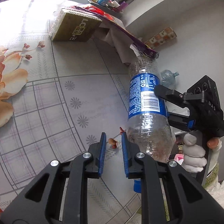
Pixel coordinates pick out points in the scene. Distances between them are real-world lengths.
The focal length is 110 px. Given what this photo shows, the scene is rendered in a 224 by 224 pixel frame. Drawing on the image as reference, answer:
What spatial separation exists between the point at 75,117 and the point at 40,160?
6.9cm

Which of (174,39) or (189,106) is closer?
(189,106)

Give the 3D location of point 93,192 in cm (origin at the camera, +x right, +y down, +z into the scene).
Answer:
(-2.4, 10.2, 10.5)

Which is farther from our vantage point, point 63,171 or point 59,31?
point 59,31

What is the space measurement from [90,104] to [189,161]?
0.195 meters

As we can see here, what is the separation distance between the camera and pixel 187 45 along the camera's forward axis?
1.068 meters

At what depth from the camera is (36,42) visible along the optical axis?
0.111m

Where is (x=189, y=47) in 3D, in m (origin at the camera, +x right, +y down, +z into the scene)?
(1.189, -0.980, 1.058)

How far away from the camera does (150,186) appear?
46 mm

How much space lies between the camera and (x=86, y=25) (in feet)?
0.447

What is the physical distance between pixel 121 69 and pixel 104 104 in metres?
0.115

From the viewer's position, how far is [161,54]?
55.37 inches

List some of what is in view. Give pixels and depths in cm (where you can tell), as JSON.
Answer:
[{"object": "large water jug", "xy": [168, 77]}, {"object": "table", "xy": [45, 103], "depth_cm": 10.7}, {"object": "empty clear Pepsi bottle", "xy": [146, 110]}, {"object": "brown carton", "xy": [76, 29], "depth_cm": 13.5}]

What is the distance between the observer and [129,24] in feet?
3.216

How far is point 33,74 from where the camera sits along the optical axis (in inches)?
4.06

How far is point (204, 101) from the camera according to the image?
109 mm

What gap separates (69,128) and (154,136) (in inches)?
4.17
